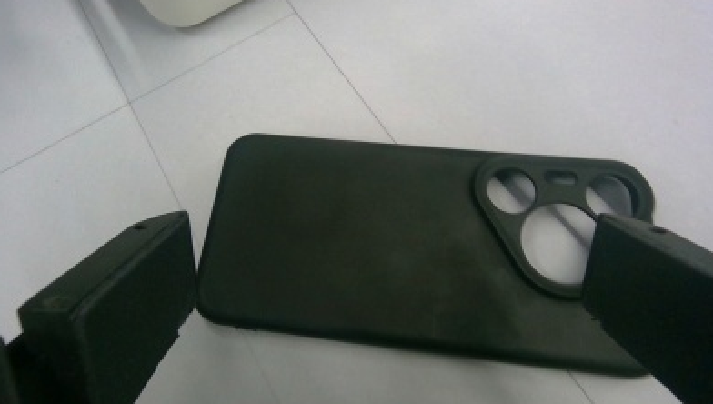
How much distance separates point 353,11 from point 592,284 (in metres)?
0.163

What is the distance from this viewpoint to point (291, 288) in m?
0.142

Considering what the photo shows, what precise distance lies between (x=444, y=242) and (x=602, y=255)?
60mm

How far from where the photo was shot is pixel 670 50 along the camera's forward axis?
0.178 metres

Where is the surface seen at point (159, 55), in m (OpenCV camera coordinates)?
(-0.098, -0.072, 0.193)

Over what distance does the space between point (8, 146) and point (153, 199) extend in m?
0.081

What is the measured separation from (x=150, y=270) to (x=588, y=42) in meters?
0.200

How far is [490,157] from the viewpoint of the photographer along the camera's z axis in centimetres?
15.3

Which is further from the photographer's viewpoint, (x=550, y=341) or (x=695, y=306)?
(x=550, y=341)

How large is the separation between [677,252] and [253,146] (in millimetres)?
139

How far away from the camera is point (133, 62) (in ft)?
0.633

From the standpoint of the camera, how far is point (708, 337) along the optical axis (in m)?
0.066

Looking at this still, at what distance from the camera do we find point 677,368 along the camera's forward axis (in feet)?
0.234

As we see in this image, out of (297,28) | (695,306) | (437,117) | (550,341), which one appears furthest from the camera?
(297,28)

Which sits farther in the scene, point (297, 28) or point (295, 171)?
point (297, 28)

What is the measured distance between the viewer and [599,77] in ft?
0.575

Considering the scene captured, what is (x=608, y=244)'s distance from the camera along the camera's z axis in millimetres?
86

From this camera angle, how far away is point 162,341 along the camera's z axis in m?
0.077

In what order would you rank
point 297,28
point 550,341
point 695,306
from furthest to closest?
point 297,28 → point 550,341 → point 695,306

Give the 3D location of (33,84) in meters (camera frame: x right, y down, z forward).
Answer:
(-0.160, -0.058, 0.192)

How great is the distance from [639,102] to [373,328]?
0.147 meters

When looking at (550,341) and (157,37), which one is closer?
(550,341)

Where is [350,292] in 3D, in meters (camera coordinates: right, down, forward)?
(-0.002, 0.032, 0.140)
